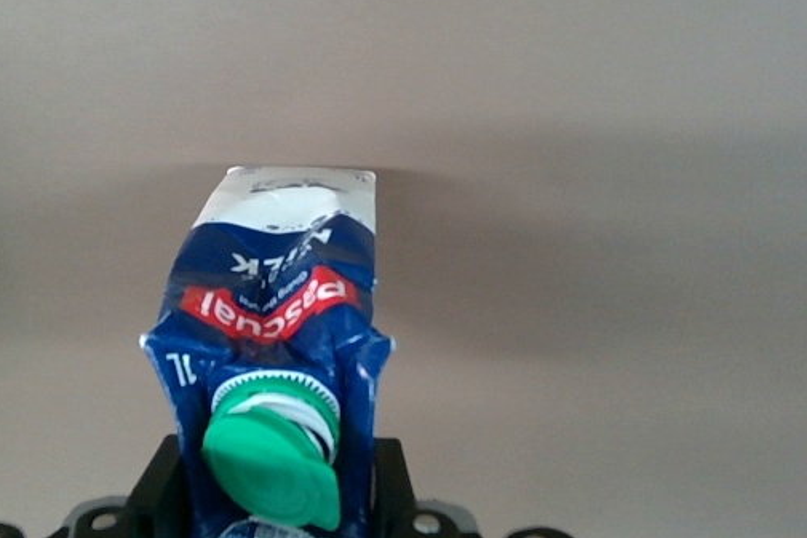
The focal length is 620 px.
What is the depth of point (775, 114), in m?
0.344
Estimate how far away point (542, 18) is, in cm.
33.5
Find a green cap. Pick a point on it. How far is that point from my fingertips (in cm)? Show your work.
Where the fingertips would meet: at (286, 473), depth: about 16.4 cm
Green cap: at (261, 454), depth: about 13.8 cm
Forward = object depth - fingertip depth = 13.8 - 16.4 = -2.6 cm
Right of the fingertips: about -0.4 cm
Down from the fingertips: about -1.4 cm
Total distance = sqrt(forward^2 + right^2 + down^2) = sqrt((-2.6)^2 + (-0.4)^2 + (-1.4)^2) = 3.0 cm
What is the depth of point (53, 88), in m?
0.362
